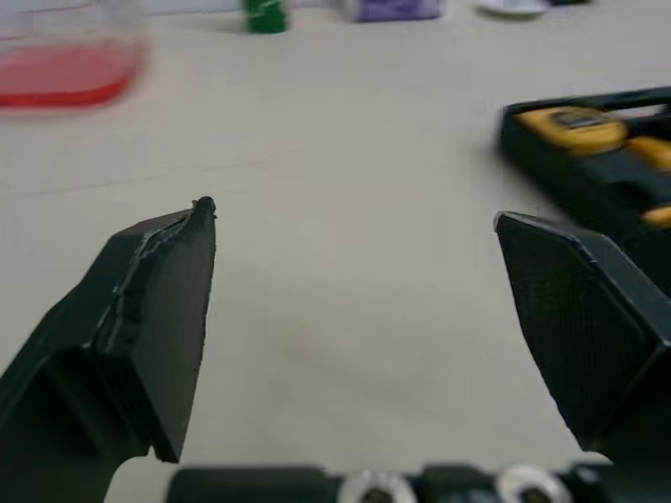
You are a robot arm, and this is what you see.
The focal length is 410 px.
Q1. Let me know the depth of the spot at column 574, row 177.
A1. 0.220 metres

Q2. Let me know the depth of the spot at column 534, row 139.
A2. 0.246 metres

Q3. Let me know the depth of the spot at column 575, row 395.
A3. 0.070 metres

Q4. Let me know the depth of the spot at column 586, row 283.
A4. 0.066 metres

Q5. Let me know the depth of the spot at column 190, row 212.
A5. 0.087 metres

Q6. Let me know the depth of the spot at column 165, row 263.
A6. 0.065 metres

